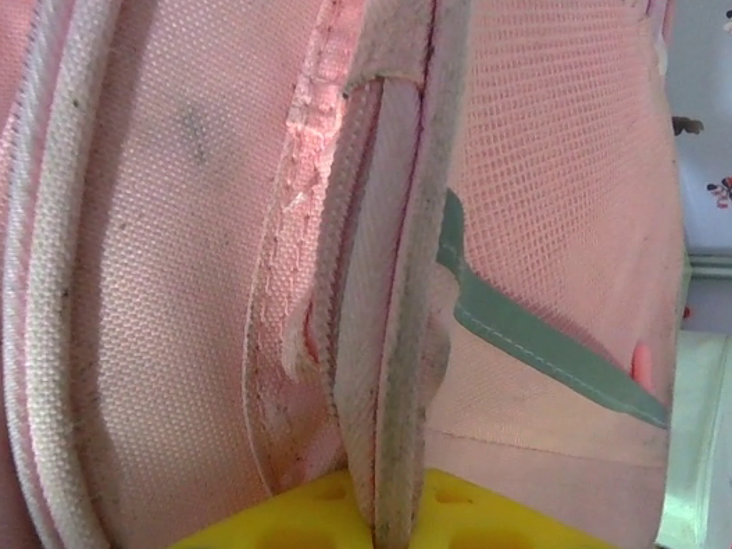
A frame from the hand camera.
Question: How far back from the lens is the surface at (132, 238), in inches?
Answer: 3.0 in

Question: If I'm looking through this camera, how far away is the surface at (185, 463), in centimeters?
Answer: 8.4 cm

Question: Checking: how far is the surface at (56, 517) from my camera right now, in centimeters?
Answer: 7.4 cm

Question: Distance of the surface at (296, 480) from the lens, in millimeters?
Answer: 88 mm

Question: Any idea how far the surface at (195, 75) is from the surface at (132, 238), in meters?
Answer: 0.024 m

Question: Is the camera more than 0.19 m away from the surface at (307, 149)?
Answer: no

